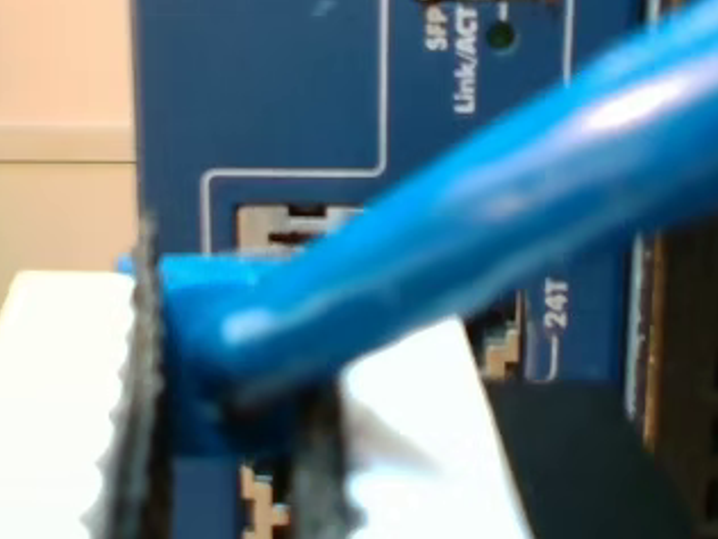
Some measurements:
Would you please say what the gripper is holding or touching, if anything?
The gripper is holding the end of a bright blue cable between its dark, ridged fingers.
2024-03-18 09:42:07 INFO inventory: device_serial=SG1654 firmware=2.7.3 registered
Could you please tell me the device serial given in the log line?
The device serial in the log line is SG1654.
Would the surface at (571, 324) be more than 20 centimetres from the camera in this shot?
no
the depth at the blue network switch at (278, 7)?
12.4 centimetres
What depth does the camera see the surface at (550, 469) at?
8.6 centimetres
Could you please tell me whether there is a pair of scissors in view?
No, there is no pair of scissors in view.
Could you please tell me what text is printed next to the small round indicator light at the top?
The white text "SFP Link/ACT" is printed next to the small round indicator light.
